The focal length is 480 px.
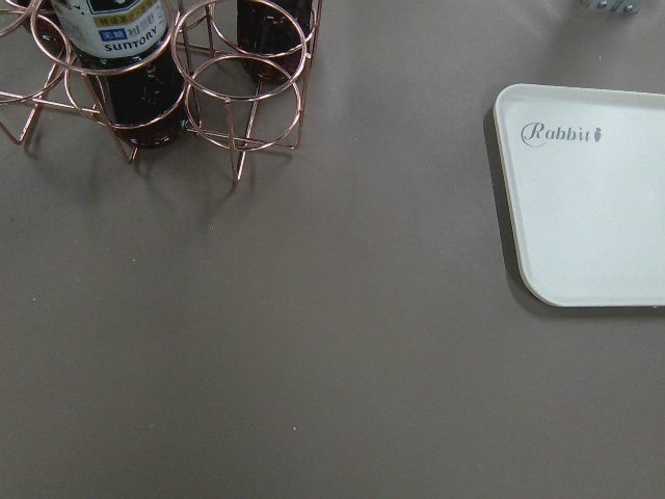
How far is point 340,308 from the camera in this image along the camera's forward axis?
0.38 meters

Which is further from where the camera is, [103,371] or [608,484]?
[608,484]

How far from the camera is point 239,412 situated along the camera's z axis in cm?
34.8

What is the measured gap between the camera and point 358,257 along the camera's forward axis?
1.310ft

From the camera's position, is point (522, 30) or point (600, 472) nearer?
point (600, 472)

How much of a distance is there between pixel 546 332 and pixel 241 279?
25.3 centimetres

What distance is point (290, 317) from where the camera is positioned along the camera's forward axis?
1.232 ft

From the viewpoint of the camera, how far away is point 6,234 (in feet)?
1.20

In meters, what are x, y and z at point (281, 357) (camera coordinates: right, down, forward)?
(-0.039, 0.079, 0.365)

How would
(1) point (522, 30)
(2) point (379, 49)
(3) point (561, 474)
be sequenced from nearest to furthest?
(3) point (561, 474) → (2) point (379, 49) → (1) point (522, 30)

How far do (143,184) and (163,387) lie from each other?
162 mm

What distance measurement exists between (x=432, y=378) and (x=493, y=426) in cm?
5.7

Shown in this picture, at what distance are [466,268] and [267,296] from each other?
16.8 centimetres

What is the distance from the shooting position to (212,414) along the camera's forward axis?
345mm

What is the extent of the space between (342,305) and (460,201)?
5.71 inches

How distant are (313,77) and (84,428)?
34.4cm

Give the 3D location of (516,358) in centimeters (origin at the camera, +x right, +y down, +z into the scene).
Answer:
(14.8, 8.5, 39.0)

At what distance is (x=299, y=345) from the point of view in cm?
36.9

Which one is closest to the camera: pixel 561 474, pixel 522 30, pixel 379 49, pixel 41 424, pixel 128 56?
pixel 128 56

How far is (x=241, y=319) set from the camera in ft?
1.21

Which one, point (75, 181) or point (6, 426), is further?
point (75, 181)

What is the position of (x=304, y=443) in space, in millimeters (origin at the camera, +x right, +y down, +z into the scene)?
(-20, 137, 347)

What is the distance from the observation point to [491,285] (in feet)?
1.34
